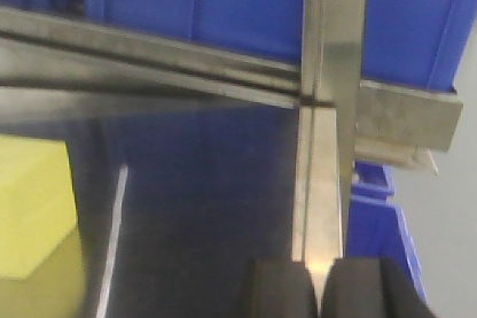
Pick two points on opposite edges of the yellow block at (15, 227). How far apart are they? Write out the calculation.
Physical size ~ 8.3 cm
Edge pixels: (15, 137), (15, 278)
Apparent size = 278 - 137 = 141 px
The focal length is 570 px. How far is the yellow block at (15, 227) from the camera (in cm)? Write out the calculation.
Distance from the camera = focal length * physical size / apparent size = 570 * 8.3 / 141 = 33.6 cm
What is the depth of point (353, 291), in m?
0.11
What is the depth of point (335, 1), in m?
0.55
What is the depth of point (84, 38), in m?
0.62
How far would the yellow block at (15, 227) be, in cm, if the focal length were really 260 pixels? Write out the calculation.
Distance from the camera = focal length * physical size / apparent size = 260 * 8.3 / 141 = 15.3 cm
